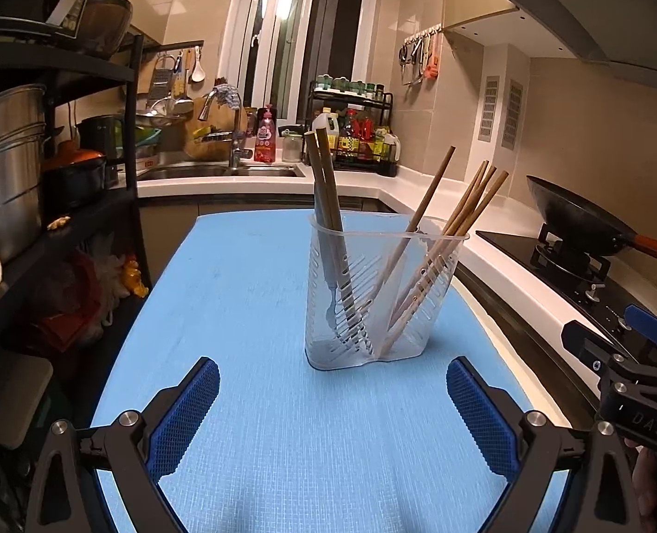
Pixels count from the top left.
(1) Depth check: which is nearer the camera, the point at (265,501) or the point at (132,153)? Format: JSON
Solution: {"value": "point at (265,501)"}
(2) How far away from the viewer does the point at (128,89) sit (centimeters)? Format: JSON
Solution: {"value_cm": 55.6}
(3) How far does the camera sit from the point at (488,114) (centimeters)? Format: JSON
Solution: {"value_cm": 89.9}
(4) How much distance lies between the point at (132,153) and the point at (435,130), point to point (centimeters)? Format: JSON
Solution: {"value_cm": 107.1}
